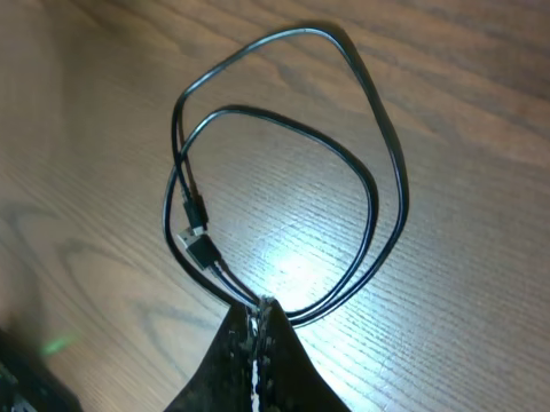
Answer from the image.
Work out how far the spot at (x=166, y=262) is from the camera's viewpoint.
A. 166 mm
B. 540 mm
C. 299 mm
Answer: C
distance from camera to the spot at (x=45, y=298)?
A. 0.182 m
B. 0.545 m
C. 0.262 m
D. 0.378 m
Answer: D
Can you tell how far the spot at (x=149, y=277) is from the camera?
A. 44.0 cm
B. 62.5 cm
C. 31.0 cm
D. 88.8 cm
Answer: C
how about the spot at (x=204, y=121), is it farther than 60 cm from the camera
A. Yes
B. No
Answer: B
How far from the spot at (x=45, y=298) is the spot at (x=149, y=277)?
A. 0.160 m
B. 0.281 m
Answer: A
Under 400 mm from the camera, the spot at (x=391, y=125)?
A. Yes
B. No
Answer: A
